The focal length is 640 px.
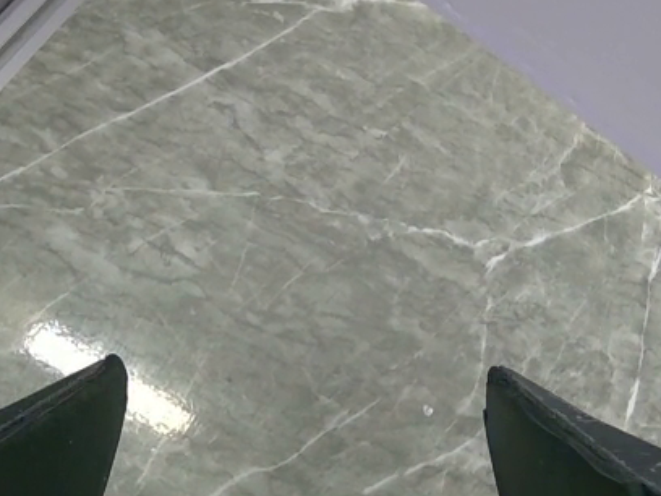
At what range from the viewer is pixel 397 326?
411 mm

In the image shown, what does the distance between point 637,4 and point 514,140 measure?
117 mm

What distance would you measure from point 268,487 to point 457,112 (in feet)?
0.974

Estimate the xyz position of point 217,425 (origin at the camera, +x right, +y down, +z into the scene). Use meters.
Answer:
(-0.065, 0.102, 0.358)

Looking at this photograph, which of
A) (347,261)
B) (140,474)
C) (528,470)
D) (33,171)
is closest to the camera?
(528,470)

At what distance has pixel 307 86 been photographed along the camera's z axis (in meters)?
0.444

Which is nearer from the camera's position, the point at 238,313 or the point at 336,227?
the point at 238,313

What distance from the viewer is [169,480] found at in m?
0.341

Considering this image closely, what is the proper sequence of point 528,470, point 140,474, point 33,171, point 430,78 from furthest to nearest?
point 430,78 > point 33,171 > point 140,474 > point 528,470

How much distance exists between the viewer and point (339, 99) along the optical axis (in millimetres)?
449

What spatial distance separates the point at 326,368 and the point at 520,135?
0.788ft

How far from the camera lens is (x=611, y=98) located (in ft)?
1.612

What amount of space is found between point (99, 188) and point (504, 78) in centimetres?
31.3

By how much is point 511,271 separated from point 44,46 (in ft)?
1.111

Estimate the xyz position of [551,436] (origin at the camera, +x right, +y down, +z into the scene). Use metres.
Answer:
(0.037, 0.031, 0.102)

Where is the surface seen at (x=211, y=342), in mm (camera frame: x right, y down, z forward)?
(-70, 56, 371)

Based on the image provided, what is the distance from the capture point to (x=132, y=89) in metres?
0.405

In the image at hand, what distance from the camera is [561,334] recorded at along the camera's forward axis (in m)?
0.448

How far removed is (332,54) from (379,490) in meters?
0.297

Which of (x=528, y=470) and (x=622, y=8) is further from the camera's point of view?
(x=622, y=8)

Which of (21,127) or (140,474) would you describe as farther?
(21,127)

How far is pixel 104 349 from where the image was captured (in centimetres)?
35.2

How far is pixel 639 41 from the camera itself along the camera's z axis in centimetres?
44.5
